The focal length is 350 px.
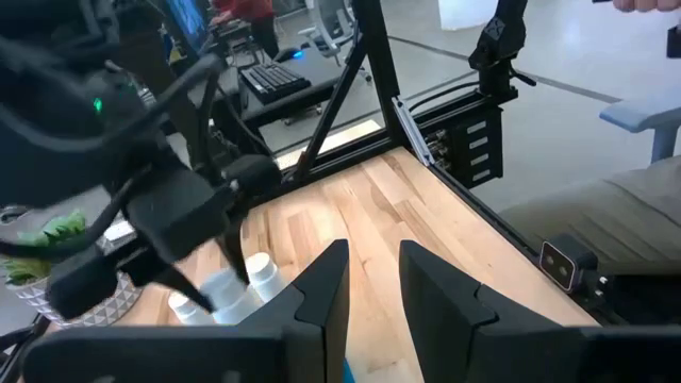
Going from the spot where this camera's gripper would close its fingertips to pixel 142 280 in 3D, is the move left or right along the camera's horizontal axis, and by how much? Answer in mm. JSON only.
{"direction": "left", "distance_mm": 137}

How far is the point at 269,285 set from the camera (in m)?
0.51

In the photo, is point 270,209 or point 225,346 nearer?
point 225,346

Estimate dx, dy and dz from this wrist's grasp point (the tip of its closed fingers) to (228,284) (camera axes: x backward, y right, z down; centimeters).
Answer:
(-17.5, -10.6, 5.5)

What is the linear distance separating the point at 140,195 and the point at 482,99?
2.447ft

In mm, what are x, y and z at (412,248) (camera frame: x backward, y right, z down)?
(-98, 20, 15)

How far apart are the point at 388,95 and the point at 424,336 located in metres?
0.61

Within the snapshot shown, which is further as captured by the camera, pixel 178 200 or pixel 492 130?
pixel 492 130

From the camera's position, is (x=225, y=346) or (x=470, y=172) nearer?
(x=225, y=346)

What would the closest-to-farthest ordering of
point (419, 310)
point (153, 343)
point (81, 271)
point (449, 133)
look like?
point (153, 343), point (419, 310), point (81, 271), point (449, 133)

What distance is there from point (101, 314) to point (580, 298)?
740 mm

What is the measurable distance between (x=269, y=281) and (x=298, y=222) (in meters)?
0.17

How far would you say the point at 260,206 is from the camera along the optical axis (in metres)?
0.74

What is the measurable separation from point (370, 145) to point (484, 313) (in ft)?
2.37

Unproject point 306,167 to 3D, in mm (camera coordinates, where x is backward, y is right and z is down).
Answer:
(-753, -80, -59)

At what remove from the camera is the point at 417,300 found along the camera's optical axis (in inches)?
3.45

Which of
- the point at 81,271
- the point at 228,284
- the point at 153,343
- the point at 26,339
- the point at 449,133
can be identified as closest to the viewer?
the point at 153,343

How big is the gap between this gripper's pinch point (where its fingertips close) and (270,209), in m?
0.63

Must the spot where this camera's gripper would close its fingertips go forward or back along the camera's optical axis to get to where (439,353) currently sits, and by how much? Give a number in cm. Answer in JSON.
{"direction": "back", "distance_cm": 3.5}

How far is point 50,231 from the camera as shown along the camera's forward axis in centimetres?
56.6

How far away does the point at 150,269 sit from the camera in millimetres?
215

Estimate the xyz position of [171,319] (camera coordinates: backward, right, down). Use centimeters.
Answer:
(-60.0, -30.1, 21.9)

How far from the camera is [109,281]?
0.21 m

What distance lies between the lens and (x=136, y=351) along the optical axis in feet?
0.12

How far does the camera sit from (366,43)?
1.909 ft

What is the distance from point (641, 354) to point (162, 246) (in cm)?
22.0

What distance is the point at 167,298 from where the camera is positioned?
65.2 cm
